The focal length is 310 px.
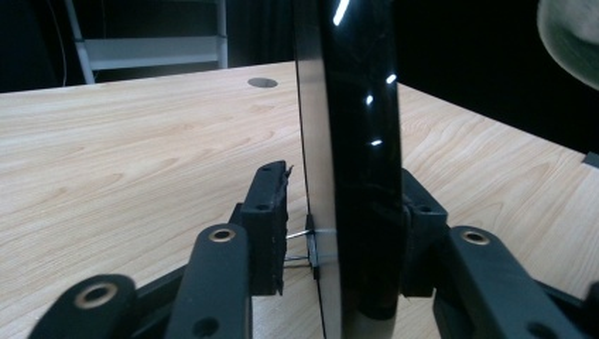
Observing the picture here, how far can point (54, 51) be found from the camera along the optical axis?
133.3 centimetres

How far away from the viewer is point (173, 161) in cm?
29.5

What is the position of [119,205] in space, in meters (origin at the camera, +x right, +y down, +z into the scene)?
(-0.141, 0.028, 0.238)

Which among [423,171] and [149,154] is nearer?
[149,154]

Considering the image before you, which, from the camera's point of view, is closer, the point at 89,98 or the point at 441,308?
the point at 441,308

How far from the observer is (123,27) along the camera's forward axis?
1564 mm

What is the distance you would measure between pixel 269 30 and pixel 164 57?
27.73 inches

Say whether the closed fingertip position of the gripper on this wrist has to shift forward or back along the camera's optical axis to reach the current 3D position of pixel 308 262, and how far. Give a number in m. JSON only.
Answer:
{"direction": "forward", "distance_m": 0.099}

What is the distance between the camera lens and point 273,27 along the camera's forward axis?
2.036m

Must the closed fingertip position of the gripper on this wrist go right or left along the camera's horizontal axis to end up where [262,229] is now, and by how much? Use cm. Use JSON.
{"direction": "left", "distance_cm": 1.9}

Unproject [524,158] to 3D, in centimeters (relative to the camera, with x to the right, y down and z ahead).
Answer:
(28.8, -1.4, 38.9)

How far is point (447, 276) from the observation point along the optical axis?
6.9 centimetres

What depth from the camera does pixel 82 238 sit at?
0.209 metres

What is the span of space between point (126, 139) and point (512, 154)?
46.4 cm

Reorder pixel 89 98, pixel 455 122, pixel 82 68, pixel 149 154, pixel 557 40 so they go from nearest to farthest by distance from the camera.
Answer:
1. pixel 557 40
2. pixel 149 154
3. pixel 89 98
4. pixel 455 122
5. pixel 82 68

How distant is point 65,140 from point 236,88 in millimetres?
241

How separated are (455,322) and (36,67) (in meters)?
1.618

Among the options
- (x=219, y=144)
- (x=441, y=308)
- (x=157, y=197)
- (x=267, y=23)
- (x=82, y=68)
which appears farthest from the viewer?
(x=267, y=23)

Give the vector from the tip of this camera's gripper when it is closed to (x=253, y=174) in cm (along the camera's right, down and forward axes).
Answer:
(-5.4, -0.3, 17.9)

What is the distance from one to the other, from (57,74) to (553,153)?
1.710 meters

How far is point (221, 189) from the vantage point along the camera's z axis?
269 mm

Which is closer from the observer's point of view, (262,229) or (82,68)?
(262,229)

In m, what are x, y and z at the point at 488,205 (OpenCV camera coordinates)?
(0.182, 0.034, 0.296)

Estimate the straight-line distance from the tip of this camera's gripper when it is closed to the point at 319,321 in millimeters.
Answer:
106

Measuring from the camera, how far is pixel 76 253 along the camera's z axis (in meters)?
0.198

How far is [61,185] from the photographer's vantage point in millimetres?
250

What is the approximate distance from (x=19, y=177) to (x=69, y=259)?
0.115 m
